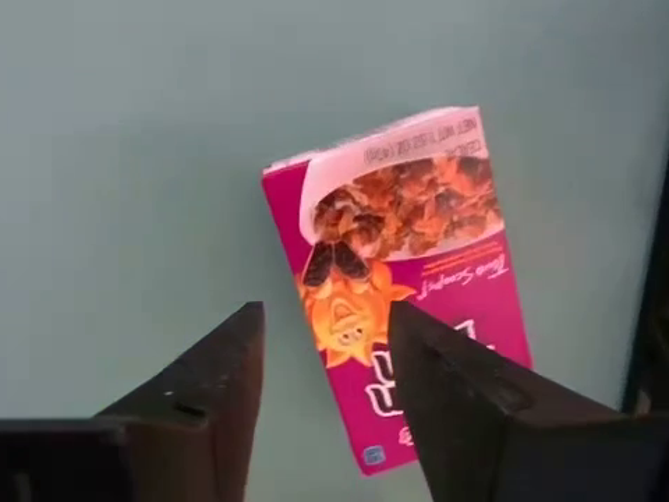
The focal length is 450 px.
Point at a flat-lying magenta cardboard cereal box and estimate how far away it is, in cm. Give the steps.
Location: (410, 265)
Endpoints: (308, 323), (510, 256)
Span in the image = sqrt((510 - 308)**2 + (323 - 256)**2) = 213 px
Actual span ~ 7.3 cm
Distance from the camera = focal length * actual span / span in the image = 450 * 7.3 / 213 = 15.4 cm
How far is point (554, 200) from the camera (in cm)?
19.6
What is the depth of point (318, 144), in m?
0.184
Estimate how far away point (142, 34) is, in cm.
17.0
